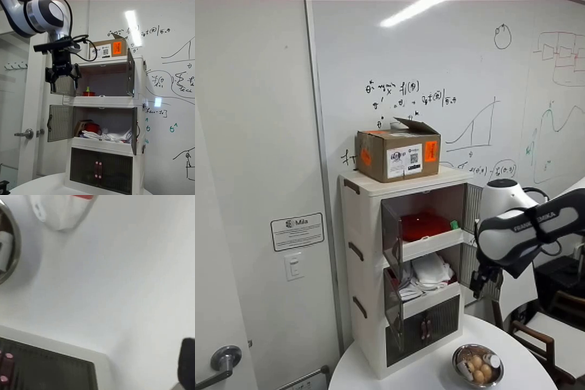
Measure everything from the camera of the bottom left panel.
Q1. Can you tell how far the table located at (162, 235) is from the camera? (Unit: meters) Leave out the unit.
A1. 0.714

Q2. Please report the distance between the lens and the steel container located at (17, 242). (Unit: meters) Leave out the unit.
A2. 0.660

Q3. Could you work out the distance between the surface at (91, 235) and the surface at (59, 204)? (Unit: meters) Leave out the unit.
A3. 0.091

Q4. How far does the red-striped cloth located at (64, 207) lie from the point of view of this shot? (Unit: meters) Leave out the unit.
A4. 0.655

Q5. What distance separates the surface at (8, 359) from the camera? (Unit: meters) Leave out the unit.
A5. 0.677

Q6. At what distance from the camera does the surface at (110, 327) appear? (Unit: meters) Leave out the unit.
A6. 0.788

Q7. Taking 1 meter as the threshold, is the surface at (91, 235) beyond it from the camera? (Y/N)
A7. N.

